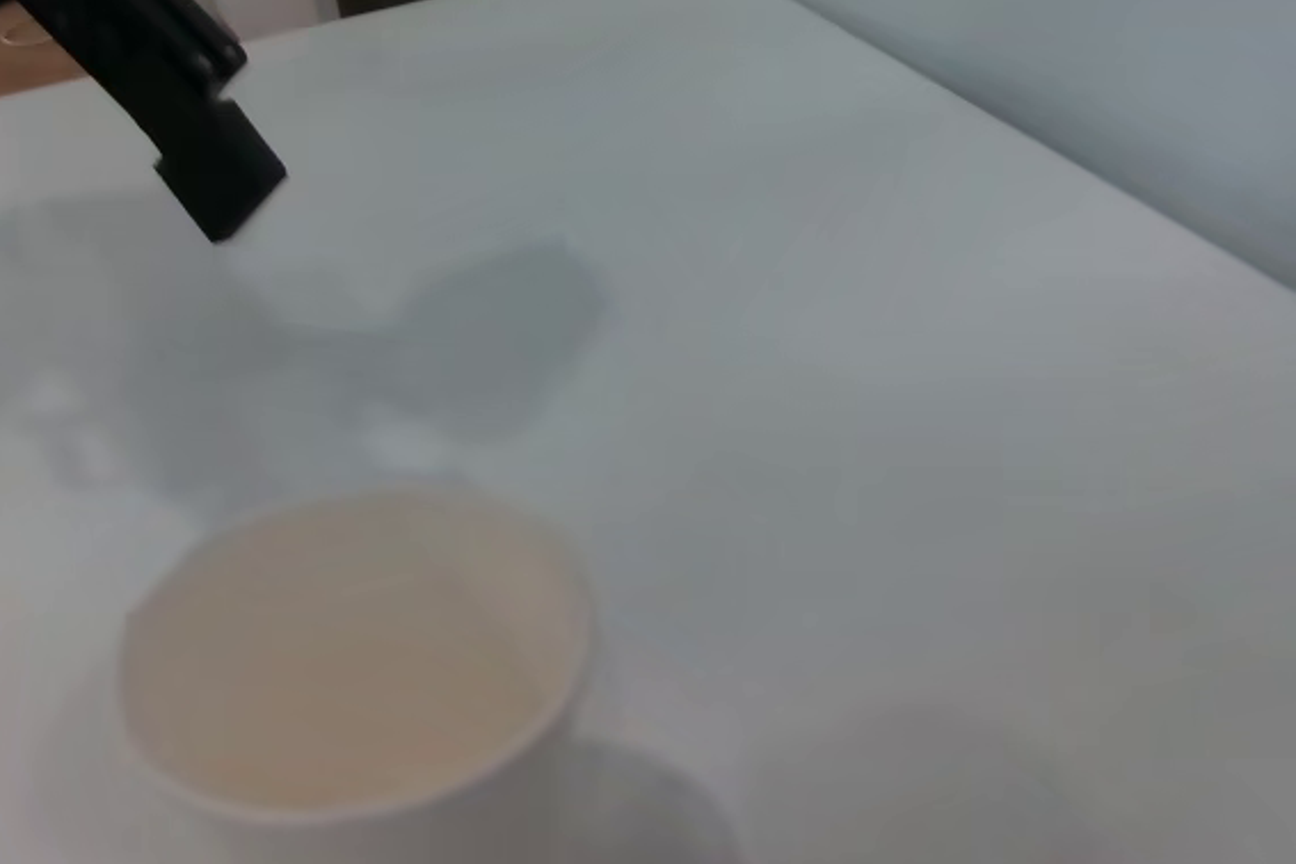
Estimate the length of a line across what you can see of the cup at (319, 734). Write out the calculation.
Physical size ≈ 6.5 cm
Edge pixels: (129, 734), (568, 734)
Size in the image = 568 - 129 = 439 px
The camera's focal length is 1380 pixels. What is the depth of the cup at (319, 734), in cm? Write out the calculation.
Distance = focal length × physical size / size in the image = 1380 × 6.5 / 439 = 20.4 cm
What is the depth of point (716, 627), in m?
0.331
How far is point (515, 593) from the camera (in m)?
0.244
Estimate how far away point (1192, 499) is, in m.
0.355
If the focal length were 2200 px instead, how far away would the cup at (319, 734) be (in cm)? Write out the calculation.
Distance = focal length × physical size / size in the image = 2200 × 6.5 / 439 = 32.6 cm
